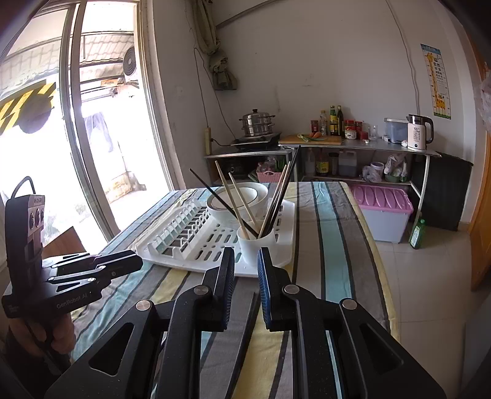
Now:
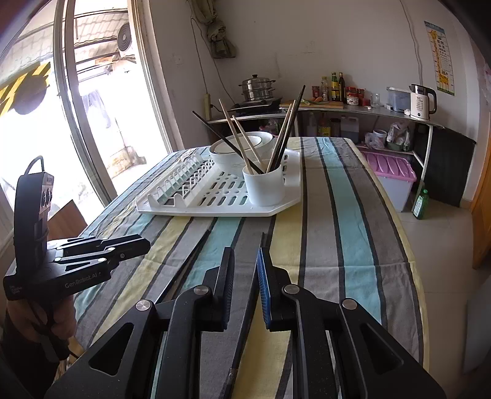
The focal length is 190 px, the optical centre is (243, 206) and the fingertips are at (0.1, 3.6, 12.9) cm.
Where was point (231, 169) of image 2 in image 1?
[227, 224]
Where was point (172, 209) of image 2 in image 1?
[171, 261]
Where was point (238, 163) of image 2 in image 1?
[233, 220]
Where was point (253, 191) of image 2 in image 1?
[247, 251]
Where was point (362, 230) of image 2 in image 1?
[347, 291]
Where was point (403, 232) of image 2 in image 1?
[387, 288]
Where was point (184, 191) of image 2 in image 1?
[182, 242]
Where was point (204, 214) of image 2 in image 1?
[201, 270]
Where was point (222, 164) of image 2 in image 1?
[218, 218]
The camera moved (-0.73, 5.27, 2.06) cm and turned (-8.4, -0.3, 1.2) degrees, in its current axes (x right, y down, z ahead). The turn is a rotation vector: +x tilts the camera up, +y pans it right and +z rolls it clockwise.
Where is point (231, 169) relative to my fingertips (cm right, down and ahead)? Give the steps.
In image 1: (227, 224)
Lens distortion: small
With the camera's turn undone = (227, 224) rotated by (8.4, 0.3, -1.2) degrees = (228, 196)
Parallax in y = 196 - 169 = 27 px
Pixels from centre = 196 - 206 = -10 px
Depth = (focal length * move down - pixels from centre * move ahead) / parallax = (190 * 5.27 - (-10) * 2.06) / 27 = (1001.3 - (-20.6)) / 27 = 1021.9 / 27 = 37.8 cm
Right of the camera = (x - centre x) * depth / focal length = (231 - 243) * 37.8 / 190 = -2.4 cm
Down from the camera = (y - centre y) * depth / focal length = (169 - 206) * 37.8 / 190 = -7.4 cm
Offset = (right, down, depth) - fingertips = (-2.4, -7.4, 37.8) - (0.1, 3.6, 12.9) = (-2.5, -11.0, 24.9) cm
Between the fingers? no
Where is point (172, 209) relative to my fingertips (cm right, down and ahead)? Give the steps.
In image 1: (171, 261)
Lens distortion: too large to triangulate
Depth by eye ≈ 33.5 cm
Right of the camera ≈ -13.2 cm
Down from the camera ≈ 0.6 cm
Offset = (right, down, depth) - fingertips = (-13.2, 0.6, 33.5) - (0.1, 3.6, 12.9) = (-13.3, -3.0, 20.6) cm
Between the fingers? no
